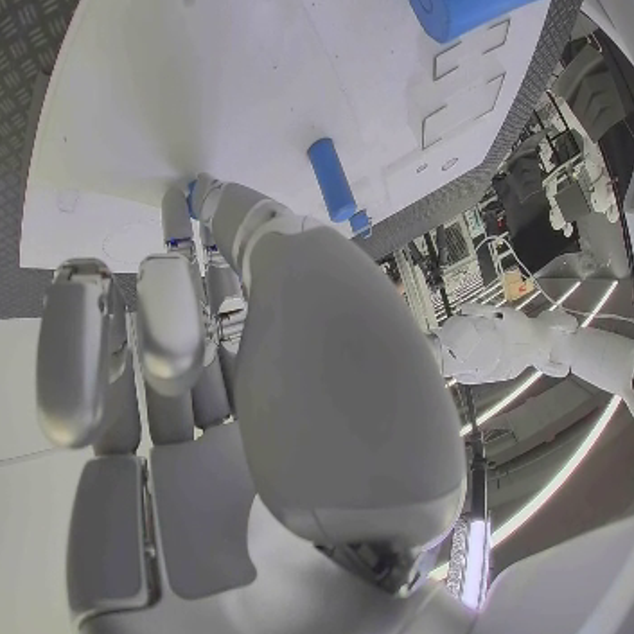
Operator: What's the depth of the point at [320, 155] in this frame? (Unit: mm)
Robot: About 124 mm from the camera.
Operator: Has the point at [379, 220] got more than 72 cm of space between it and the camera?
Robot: No
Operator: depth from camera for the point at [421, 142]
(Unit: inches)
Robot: Roughly 5.9 in.
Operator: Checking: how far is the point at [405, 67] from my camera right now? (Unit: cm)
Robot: I'd say 10.2 cm.
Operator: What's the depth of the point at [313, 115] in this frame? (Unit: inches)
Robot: 4.5 in, roughly.
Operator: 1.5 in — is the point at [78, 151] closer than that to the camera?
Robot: No
